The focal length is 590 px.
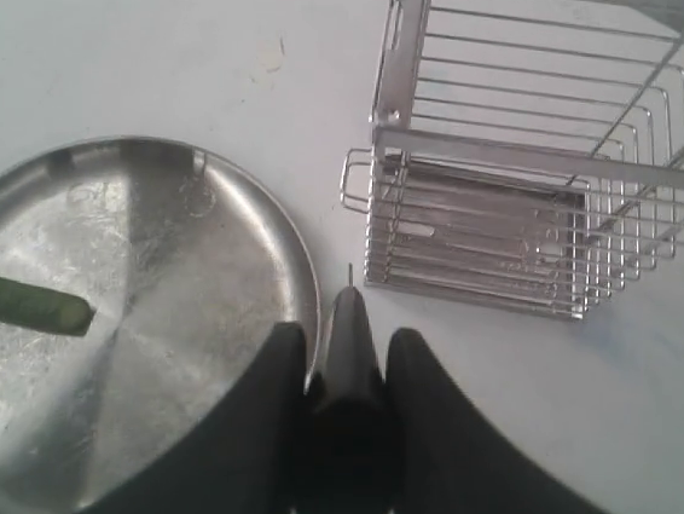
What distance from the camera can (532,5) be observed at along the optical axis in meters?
0.510

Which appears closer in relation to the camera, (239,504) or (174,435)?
(239,504)

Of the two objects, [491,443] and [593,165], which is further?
[593,165]

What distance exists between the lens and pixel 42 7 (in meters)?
0.492

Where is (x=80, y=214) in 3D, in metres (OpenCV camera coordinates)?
(-0.183, -0.030, 0.422)

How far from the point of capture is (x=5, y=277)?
0.405 metres

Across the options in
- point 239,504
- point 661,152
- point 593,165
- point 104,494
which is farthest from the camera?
point 661,152

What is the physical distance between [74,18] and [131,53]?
0.197 feet

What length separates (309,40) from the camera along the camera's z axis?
490 mm

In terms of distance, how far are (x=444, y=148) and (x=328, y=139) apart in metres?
0.223

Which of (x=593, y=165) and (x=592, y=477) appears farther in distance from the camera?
(x=592, y=477)

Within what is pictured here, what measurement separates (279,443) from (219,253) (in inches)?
13.17

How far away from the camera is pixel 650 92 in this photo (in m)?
0.484

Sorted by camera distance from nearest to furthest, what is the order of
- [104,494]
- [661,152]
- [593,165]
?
1. [593,165]
2. [104,494]
3. [661,152]

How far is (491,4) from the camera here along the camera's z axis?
1.671 ft

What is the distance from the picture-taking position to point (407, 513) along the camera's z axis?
0.105 meters

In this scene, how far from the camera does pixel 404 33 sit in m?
0.256

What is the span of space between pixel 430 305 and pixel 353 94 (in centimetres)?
18.1

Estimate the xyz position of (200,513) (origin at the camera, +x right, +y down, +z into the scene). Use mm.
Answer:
(-15, 27, 65)

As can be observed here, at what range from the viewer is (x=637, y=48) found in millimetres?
496

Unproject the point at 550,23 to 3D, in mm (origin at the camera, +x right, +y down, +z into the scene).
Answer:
(175, -195, 493)

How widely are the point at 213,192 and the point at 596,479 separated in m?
0.317

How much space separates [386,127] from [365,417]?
0.533ft
